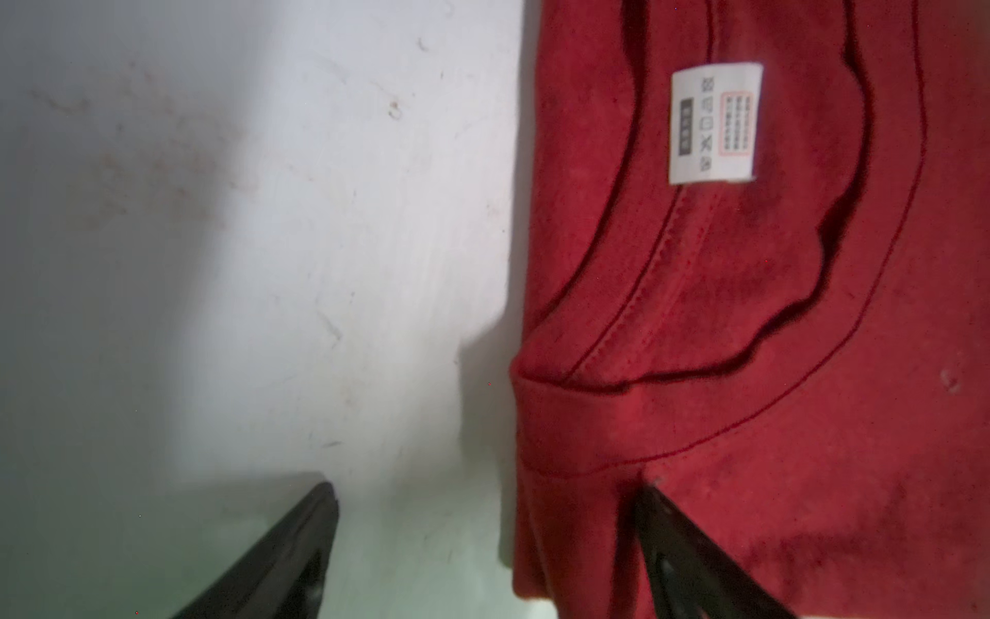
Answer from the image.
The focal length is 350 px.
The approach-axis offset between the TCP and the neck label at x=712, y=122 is 0.03 m.
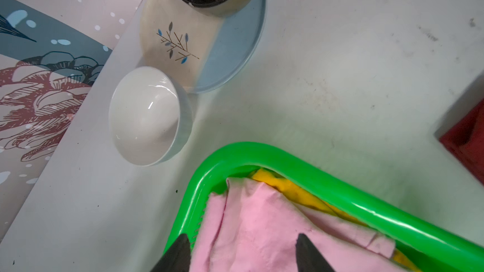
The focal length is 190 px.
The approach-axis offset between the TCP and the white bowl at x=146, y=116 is 0.21 m.
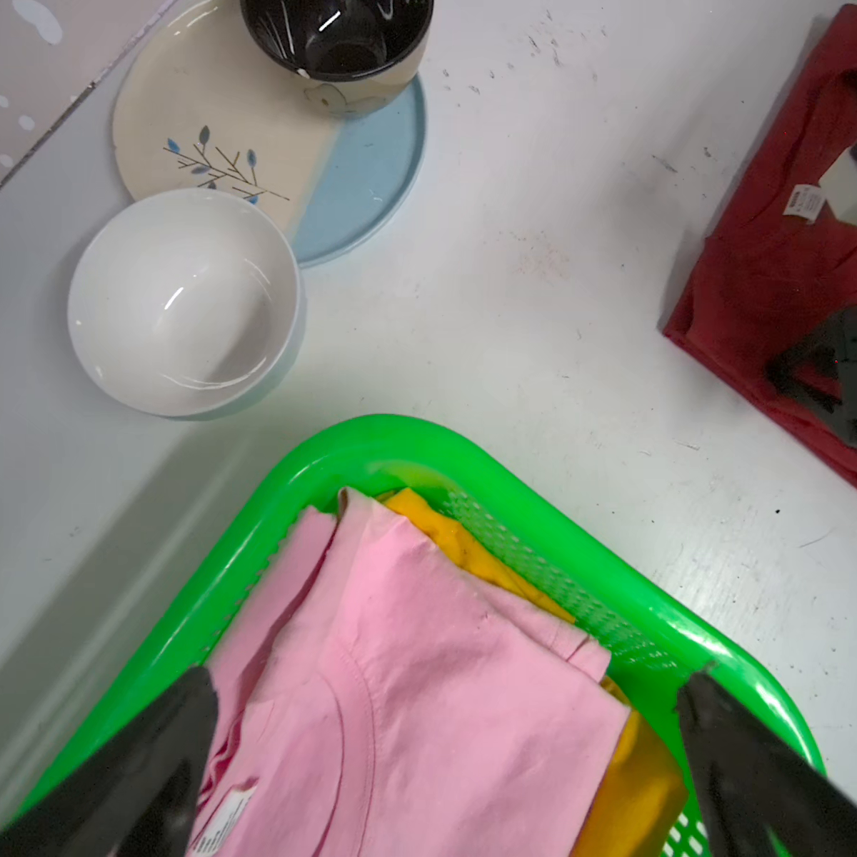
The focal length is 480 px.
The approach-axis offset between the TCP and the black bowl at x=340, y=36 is 0.32 m.
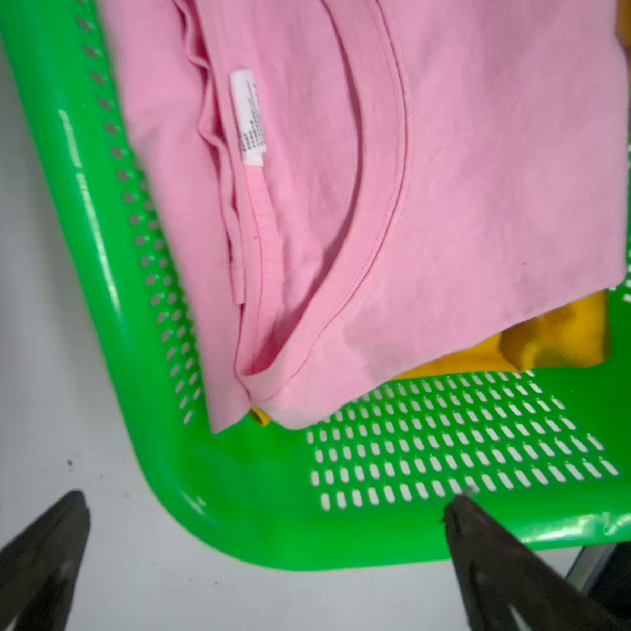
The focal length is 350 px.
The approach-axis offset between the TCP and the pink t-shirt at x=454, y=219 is 0.10 m.
